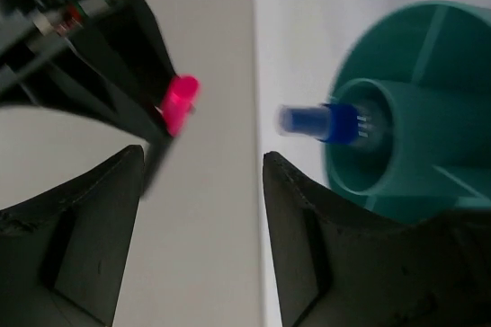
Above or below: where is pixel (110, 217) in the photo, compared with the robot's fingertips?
In the photo, pixel (110, 217) is below the robot's fingertips.
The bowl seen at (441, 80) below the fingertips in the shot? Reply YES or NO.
NO.
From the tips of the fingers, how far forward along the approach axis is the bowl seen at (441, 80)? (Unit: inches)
2.0 inches ahead.
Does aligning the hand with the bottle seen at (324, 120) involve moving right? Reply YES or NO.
YES
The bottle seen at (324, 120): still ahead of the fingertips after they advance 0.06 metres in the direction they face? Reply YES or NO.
NO
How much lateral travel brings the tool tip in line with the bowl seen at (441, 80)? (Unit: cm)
Around 12.4 centimetres to the right.
